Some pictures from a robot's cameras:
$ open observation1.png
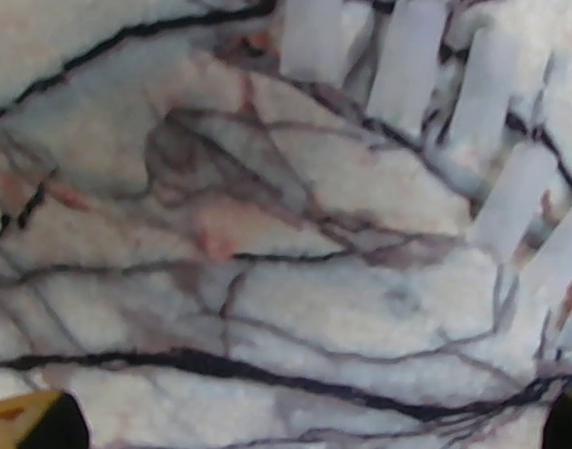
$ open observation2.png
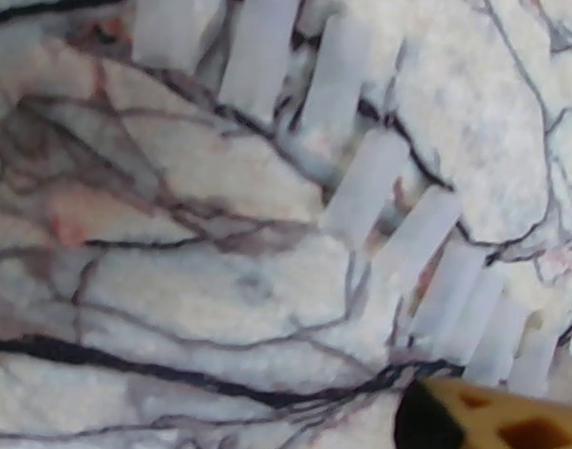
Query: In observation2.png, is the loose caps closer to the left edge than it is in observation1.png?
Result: Yes.
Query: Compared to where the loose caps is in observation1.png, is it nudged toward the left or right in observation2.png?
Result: Left.
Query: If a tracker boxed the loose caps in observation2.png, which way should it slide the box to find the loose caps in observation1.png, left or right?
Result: Right.
